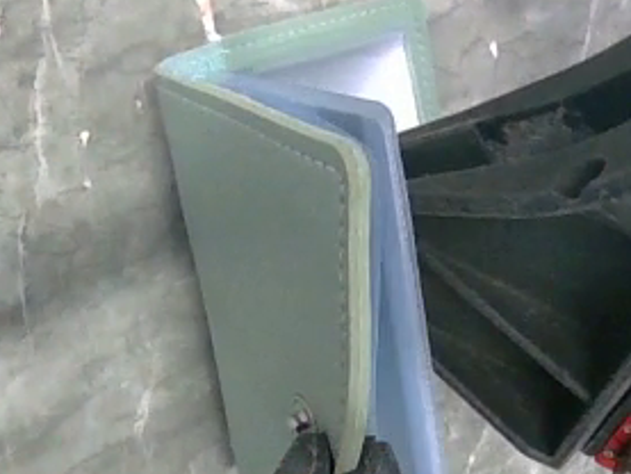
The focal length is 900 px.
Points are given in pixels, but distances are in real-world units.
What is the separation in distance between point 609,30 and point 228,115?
6.26 inches

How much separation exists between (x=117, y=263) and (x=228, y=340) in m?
0.03

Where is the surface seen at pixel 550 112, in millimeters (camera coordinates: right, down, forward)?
(46, -24, 174)

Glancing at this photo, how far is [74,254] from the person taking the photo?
190 mm

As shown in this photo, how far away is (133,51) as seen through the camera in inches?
7.46

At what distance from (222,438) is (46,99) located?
0.294 ft

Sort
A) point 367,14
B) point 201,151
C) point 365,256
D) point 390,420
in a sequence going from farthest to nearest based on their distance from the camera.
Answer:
point 367,14 → point 201,151 → point 390,420 → point 365,256

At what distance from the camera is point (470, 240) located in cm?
17.0

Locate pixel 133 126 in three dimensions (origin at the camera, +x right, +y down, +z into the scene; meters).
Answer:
(-0.037, -0.022, 0.192)

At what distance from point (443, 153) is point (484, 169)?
0.071 feet

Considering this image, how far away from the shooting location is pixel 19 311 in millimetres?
185

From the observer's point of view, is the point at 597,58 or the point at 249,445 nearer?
the point at 597,58

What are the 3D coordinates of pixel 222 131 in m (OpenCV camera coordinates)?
(-0.016, -0.018, 0.161)

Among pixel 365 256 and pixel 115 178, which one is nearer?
pixel 365 256

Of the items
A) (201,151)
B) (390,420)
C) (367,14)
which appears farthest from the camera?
(367,14)

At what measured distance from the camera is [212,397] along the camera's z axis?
0.707 ft

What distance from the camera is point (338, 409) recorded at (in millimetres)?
137

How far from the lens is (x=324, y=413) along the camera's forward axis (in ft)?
0.48

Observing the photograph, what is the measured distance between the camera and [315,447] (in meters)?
0.14

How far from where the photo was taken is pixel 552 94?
6.87 inches
